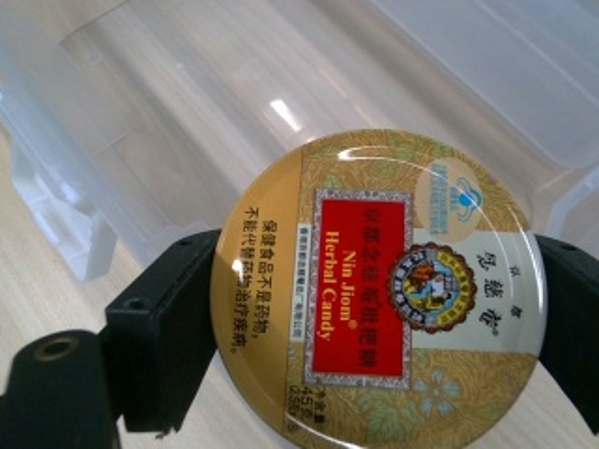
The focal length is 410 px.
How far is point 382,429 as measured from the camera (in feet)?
0.219

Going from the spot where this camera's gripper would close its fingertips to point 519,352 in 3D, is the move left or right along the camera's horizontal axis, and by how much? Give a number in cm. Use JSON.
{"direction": "right", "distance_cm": 2.1}

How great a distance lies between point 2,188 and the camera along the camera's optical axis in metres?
0.263

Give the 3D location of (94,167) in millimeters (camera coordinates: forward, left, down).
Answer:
(157, 76, -21)

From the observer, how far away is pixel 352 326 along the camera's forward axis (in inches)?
2.79

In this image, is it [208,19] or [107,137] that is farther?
[208,19]

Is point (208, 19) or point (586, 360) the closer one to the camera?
point (586, 360)

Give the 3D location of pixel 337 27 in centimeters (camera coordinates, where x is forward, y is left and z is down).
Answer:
(28.8, -2.8, -14.1)

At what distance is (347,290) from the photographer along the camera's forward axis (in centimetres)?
7.2

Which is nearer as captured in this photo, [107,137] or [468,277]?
[468,277]

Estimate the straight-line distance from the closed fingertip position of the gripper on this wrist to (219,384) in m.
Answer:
0.146

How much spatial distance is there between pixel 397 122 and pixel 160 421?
23.5 cm

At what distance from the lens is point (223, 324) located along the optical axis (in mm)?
74

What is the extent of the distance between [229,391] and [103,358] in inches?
6.60

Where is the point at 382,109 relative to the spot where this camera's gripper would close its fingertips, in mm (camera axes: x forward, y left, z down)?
(155, -38, -83)

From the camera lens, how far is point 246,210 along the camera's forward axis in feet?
0.257

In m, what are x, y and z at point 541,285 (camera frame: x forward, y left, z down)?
(0.069, -0.043, 0.011)

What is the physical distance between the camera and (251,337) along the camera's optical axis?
7.3cm

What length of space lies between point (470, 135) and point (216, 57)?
0.180 m

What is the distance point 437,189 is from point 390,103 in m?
0.209

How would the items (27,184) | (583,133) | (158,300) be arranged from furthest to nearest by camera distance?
1. (583,133)
2. (27,184)
3. (158,300)

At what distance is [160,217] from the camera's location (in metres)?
0.251

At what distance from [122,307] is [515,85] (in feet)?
0.949

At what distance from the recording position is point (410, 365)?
0.068 m

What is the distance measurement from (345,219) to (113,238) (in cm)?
12.6

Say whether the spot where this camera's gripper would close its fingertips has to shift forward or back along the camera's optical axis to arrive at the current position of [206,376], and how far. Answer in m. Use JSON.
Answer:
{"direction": "forward", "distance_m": 0.110}

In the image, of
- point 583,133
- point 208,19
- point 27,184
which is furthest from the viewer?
point 208,19
